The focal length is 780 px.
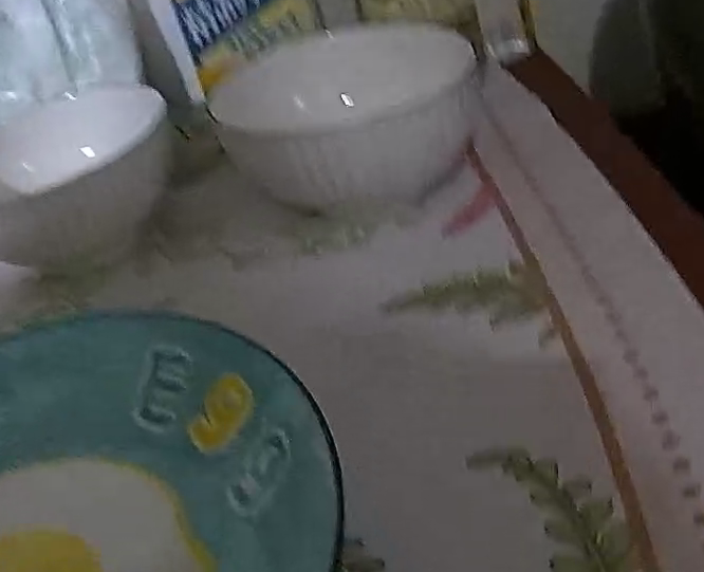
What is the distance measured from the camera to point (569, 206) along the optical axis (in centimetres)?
32.0

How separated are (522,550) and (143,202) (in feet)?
0.742

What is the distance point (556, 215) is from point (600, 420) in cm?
11.6

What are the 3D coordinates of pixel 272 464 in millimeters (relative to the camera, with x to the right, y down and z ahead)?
(-20, 46, 200)

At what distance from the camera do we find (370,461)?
8.84 inches

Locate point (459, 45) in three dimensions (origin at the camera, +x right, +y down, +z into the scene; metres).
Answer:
(0.050, -0.105, 0.331)

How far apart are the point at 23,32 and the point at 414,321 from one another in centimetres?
28.4

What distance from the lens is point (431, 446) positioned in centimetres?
22.6

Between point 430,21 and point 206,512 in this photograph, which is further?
point 430,21

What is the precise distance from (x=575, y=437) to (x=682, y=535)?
0.045m

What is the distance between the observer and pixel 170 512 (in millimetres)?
214

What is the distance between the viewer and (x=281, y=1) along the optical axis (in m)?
0.387

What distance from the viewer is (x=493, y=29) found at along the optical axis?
1.531 feet

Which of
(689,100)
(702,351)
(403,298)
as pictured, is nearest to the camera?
(702,351)

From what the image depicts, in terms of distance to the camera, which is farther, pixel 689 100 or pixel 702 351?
pixel 689 100

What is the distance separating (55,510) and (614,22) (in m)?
0.432

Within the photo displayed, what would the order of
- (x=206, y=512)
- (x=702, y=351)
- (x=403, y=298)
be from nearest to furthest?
(x=206, y=512)
(x=702, y=351)
(x=403, y=298)

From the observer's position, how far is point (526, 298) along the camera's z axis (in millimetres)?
276

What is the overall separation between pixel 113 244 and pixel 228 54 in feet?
0.409

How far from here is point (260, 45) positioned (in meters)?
0.399

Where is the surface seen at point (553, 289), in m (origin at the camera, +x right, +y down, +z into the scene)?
(0.072, -0.001, 0.276)

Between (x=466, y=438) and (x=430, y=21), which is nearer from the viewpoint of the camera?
(x=466, y=438)

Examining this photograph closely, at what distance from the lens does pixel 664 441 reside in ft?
0.688
